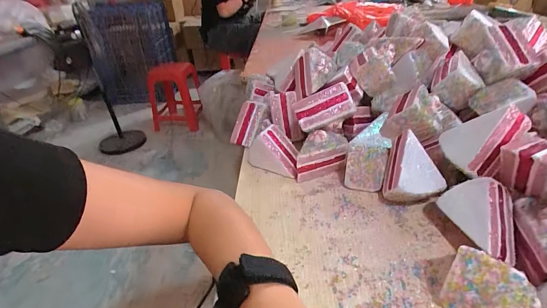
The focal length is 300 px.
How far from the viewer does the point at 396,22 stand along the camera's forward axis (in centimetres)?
61.6

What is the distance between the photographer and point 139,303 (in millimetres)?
1096

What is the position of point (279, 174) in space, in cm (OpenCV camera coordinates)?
(1.0, 3.2, 48.4)

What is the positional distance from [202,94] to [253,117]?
191.5 cm

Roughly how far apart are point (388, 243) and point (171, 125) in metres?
2.352

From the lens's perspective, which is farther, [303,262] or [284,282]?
[303,262]

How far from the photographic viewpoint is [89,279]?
3.868ft

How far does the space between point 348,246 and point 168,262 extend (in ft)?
3.433

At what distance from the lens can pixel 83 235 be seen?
24.5 cm

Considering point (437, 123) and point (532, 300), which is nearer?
point (532, 300)

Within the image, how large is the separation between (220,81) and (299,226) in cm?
191.5

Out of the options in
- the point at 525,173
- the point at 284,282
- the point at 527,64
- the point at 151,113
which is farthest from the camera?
the point at 151,113

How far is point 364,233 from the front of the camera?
37.4cm

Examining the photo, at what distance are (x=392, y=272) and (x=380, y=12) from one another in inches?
50.27

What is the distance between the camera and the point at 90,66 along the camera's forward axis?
7.817ft

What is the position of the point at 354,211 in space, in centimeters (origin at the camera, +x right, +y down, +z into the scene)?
(10.8, 7.6, 40.5)

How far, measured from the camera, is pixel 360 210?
0.406 metres

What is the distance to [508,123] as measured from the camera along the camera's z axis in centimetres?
34.0

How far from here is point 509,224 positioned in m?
0.323

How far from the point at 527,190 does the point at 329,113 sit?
25.6cm

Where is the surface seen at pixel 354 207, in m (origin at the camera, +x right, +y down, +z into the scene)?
(0.109, 0.072, 0.412)

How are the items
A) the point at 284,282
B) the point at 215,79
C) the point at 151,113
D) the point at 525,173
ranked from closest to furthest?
the point at 284,282 < the point at 525,173 < the point at 215,79 < the point at 151,113

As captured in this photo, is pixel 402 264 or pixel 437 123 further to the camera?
pixel 437 123
